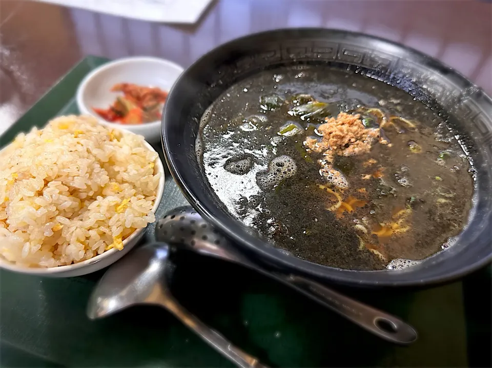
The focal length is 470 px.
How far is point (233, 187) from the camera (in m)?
0.287
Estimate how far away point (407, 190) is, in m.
0.290
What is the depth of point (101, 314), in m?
0.291
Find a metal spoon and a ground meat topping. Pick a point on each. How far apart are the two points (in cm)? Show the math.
Metal spoon: pixel (223, 249), depth ≈ 29.8 cm
Ground meat topping: pixel (343, 137), depth ≈ 30.7 cm
Gap across the image ≈ 10.6 cm
Depth gap = 30.7 - 29.8 = 0.9 cm
Total distance = sqrt(gap across the image^2 + depth gap^2) = sqrt(10.6^2 + 0.9^2) = 10.6 cm
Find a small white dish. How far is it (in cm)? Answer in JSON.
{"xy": [128, 75], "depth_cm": 44.8}
